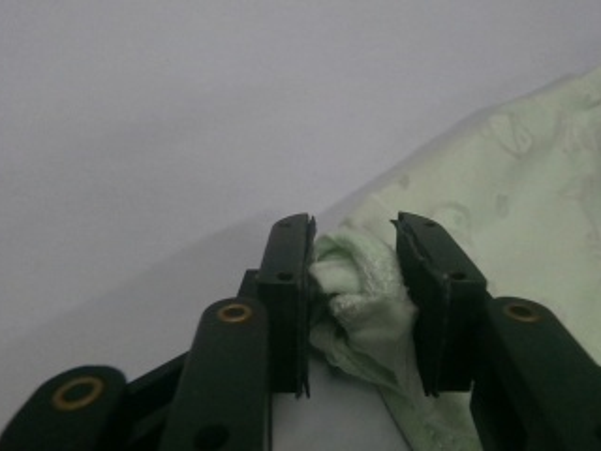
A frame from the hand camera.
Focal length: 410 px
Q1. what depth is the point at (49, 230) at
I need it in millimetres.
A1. The depth is 107 millimetres.

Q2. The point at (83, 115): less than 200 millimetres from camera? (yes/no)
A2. yes

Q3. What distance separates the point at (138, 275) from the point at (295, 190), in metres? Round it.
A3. Best guess: 0.05 metres.

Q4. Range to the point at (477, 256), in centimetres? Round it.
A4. Roughly 11 centimetres.

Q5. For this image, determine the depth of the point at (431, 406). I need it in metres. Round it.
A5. 0.08 metres from the camera.

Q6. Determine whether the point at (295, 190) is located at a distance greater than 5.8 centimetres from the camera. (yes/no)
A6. yes

